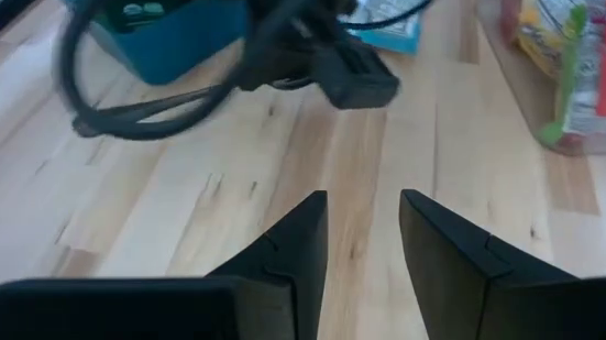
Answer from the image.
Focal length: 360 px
The depth at the teal bin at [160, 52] is 304 mm.
To line the gripper up with the teal bin, it should move 163 mm to the left and 27 mm up.
